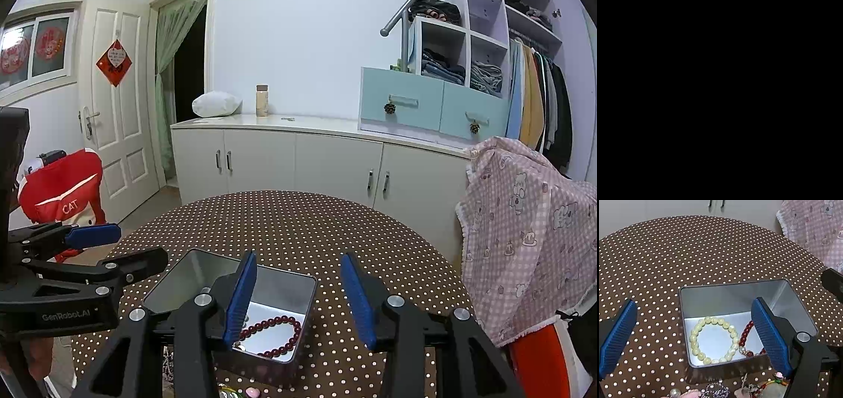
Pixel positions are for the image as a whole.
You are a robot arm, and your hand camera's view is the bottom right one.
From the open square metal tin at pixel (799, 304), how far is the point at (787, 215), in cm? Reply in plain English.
I'd say 97.0 centimetres.
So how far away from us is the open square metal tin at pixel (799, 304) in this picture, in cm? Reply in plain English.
The open square metal tin at pixel (799, 304) sits about 22.0 centimetres away.
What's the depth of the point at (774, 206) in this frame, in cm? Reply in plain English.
It's roughly 98.7 centimetres from the lens.
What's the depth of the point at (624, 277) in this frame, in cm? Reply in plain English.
Somewhere near 27.5 centimetres.
